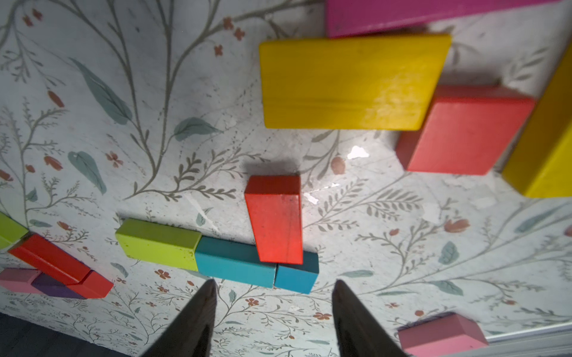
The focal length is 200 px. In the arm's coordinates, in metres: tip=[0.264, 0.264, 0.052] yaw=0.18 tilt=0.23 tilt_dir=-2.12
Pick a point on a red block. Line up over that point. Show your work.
Red block: at (275, 219)
Spot straight below the gripper: (287, 231)
Gap right in the image ≈ -0.007 m
Gap up in the image ≈ 0.008 m
Image right, in the arm's axes = (cos(yaw), sin(yaw)) = (cos(0.18), sin(0.18)) = (0.984, 0.179)
Image up, in the arm's axes = (-sin(yaw), cos(yaw)) = (-0.179, 0.984)
Move = gap right × image right + gap up × image up = -0.007 × (0.984, 0.179) + 0.008 × (-0.179, 0.984) = (-0.008, 0.007) m
Target = tip + move = (0.264, 0.264) + (-0.008, 0.007) = (0.256, 0.271) m
Length of the move = √((-0.008)² + 0.007²) = 0.011 m
Lined up before the move (within 0.02 m)? 0.011 < 0.02, so yes
